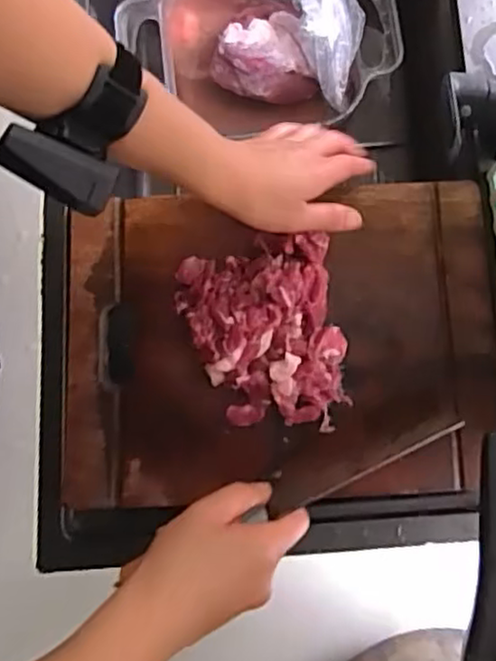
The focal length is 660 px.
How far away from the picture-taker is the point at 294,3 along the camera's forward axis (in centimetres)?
71.5

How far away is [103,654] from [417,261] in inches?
14.36

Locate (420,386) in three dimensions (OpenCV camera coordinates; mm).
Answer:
(147, 43, 554)

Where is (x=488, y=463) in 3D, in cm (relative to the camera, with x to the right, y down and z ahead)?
(15.1, 8.0, 41.5)

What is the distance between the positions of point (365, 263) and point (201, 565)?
0.905 feet

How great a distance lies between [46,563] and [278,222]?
1.097 ft

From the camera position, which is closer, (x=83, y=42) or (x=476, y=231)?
(x=83, y=42)

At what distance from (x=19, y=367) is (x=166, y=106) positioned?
0.288 metres

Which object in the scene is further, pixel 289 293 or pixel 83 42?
pixel 289 293

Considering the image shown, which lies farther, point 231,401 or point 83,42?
point 231,401

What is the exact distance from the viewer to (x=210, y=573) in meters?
0.445

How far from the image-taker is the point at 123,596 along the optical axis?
0.430 meters

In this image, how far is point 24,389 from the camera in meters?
0.598

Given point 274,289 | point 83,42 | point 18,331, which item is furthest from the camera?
point 18,331

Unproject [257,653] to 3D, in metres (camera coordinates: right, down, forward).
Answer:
(0.011, 0.247, 0.569)

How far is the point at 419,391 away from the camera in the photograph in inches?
21.77

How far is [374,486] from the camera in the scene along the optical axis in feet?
1.825

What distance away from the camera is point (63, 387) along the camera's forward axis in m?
0.588

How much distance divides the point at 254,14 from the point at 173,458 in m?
0.502

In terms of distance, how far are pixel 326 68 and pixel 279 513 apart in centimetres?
47.3

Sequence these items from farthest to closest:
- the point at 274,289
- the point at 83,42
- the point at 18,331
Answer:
the point at 18,331 → the point at 274,289 → the point at 83,42

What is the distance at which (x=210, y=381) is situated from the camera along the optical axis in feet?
1.872

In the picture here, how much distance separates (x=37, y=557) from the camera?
0.584 metres
